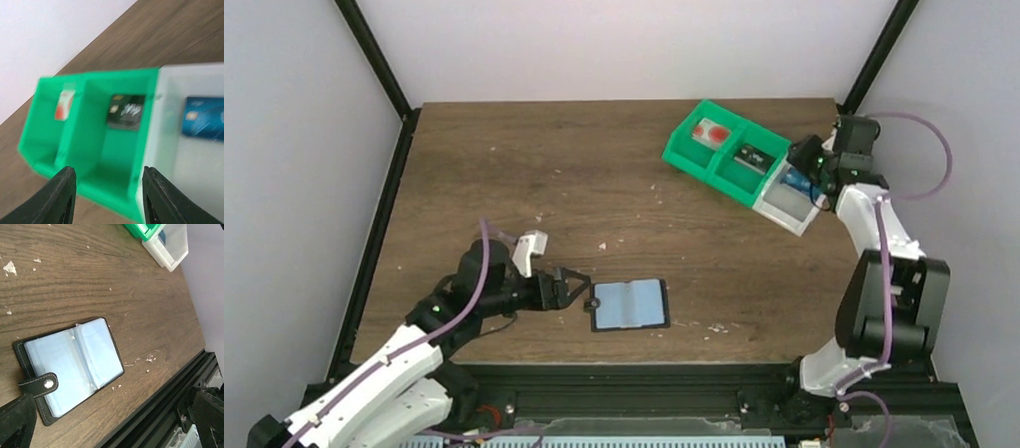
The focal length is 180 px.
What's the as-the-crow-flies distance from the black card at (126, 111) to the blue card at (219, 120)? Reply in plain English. The black card at (126, 111) and the blue card at (219, 120) are 5.0 inches apart.
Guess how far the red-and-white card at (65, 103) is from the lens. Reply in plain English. Looking through the camera, the red-and-white card at (65, 103) is about 14.0 inches away.
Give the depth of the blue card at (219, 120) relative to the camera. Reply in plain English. The depth of the blue card at (219, 120) is 8.5 inches.
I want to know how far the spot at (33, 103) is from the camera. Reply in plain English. From the viewpoint of this photo, the spot at (33, 103) is 13.1 inches away.
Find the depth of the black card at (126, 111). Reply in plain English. The distance between the lens and the black card at (126, 111) is 11.4 inches.
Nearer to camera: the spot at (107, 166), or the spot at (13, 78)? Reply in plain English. The nearer to the camera, of the spot at (107, 166) and the spot at (13, 78), is the spot at (107, 166).
